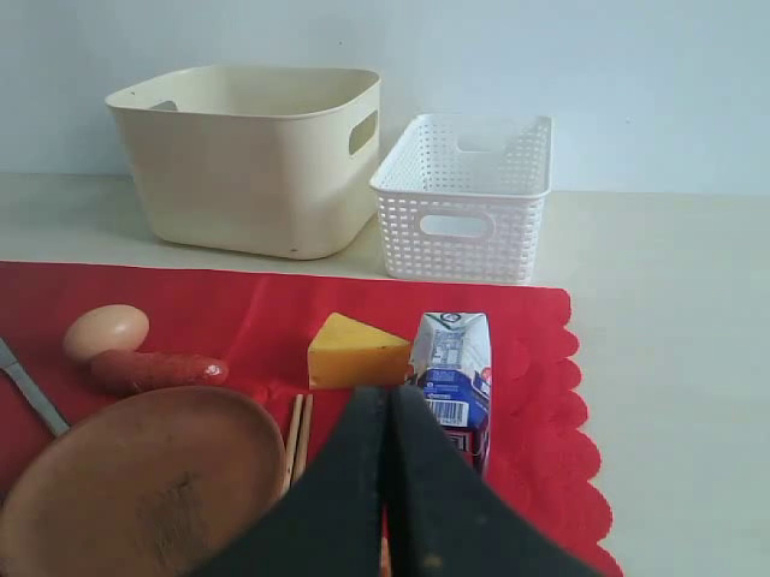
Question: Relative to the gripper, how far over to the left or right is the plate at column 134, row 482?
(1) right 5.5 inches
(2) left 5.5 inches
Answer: (2) left 5.5 inches

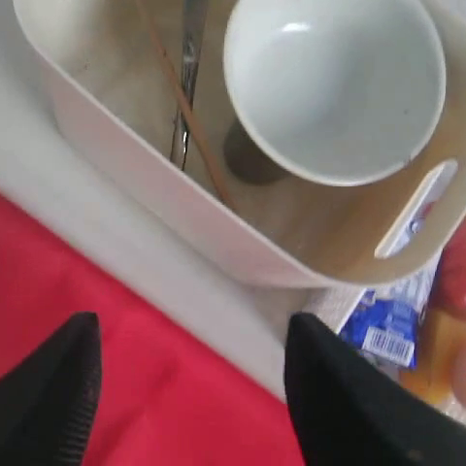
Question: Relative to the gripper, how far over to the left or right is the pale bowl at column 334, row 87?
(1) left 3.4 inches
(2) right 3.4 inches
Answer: (2) right 3.4 inches

